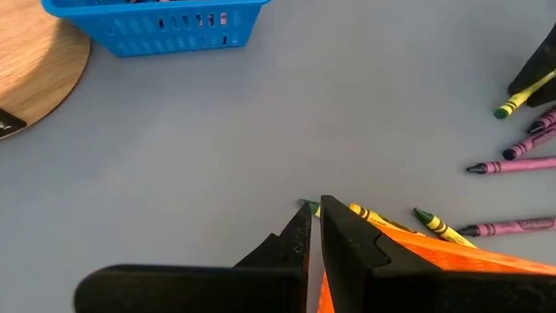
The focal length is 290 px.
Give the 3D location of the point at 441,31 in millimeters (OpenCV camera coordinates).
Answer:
(139, -106, 242)

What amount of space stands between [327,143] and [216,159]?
0.252 feet

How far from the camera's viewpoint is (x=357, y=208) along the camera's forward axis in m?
0.19

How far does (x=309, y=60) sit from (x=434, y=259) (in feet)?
0.51

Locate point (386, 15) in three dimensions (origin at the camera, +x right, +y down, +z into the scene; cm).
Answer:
(9.0, -11.8, 23.8)

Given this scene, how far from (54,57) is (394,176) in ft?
0.75

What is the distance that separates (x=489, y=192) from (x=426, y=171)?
2.02 inches

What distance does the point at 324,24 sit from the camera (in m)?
0.23

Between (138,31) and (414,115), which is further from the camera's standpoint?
(414,115)

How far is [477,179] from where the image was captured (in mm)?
210

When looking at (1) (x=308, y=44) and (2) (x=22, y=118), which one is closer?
(2) (x=22, y=118)

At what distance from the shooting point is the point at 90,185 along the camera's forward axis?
0.17 meters

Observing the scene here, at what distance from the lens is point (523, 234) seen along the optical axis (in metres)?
0.20

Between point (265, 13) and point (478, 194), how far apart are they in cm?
21.0

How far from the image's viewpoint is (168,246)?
0.17 m

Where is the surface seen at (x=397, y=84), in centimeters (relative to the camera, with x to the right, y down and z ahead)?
(9.3, -5.6, 22.2)

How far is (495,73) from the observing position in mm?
238

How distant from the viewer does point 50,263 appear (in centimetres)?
16.0

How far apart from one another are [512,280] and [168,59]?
215mm

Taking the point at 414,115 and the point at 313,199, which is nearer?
the point at 313,199

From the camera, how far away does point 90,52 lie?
0.20m
